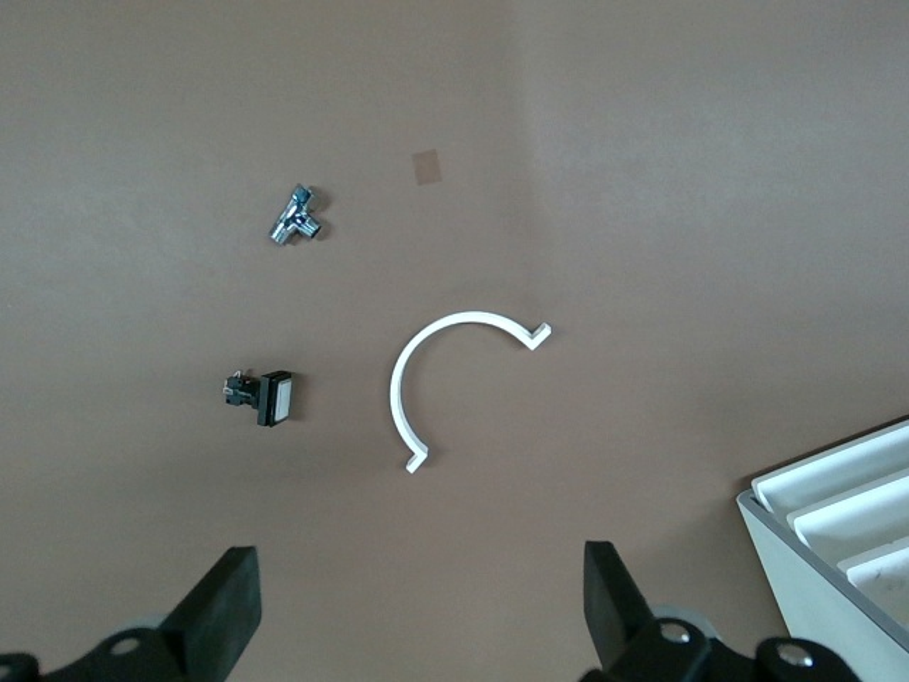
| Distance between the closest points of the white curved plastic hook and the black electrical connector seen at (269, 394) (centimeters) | 9.8 |
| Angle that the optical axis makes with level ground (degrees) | 82 |
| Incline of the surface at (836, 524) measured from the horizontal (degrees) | 10 |
